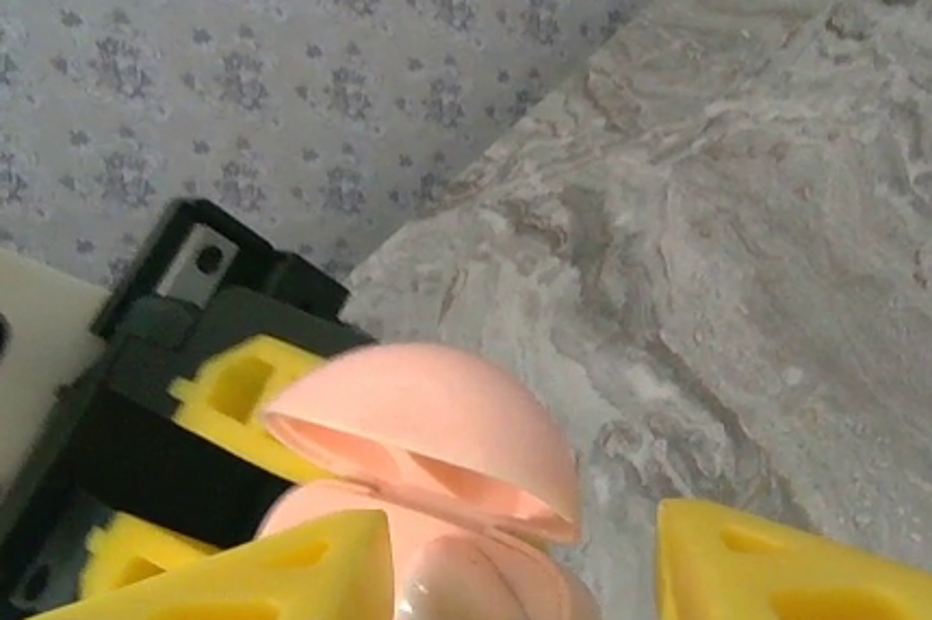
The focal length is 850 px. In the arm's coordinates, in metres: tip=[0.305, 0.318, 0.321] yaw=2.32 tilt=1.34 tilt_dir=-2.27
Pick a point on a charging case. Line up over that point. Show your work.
Charging case: pixel (428, 434)
Going straight down, the gripper lands at: (566, 584)
Offset right in the image ≈ -0.007 m
Offset up in the image ≈ 0.012 m
Image right, in the arm's axes = (cos(yaw), sin(yaw)) = (cos(2.32), sin(2.32)) = (-0.681, 0.732)
Image up, in the arm's axes = (-sin(yaw), cos(yaw)) = (-0.732, -0.681)
Move = offset right * image right + offset up * image up = -0.007 * (-0.681, 0.732) + 0.012 * (-0.732, -0.681) = (-0.004, -0.013) m
Target = tip + move = (0.305, 0.318) + (-0.004, -0.013) = (0.301, 0.305) m
Distance to move = sqrt((-0.004)^2 + (-0.013)^2) = 0.014 m
Lined up already (within 0.02 m)? 0.014 < 0.02, so yes
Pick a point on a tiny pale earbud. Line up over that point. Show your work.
Tiny pale earbud: pixel (460, 614)
Going straight down, the gripper lands at: (566, 584)
Offset right in the image ≈ -0.012 m
Offset up in the image ≈ -0.003 m
Image right, in the arm's axes = (cos(yaw), sin(yaw)) = (cos(2.32), sin(2.32)) = (-0.681, 0.732)
Image up, in the arm's axes = (-sin(yaw), cos(yaw)) = (-0.732, -0.681)
Move = offset right * image right + offset up * image up = -0.012 * (-0.681, 0.732) + (-0.003) * (-0.732, -0.681) = (0.010, -0.007) m
Target = tip + move = (0.305, 0.318) + (0.010, -0.007) = (0.315, 0.311) m
Distance to move = sqrt(0.010^2 + (-0.007)^2) = 0.012 m
Lined up already (within 0.02 m)? 0.012 < 0.02, so yes
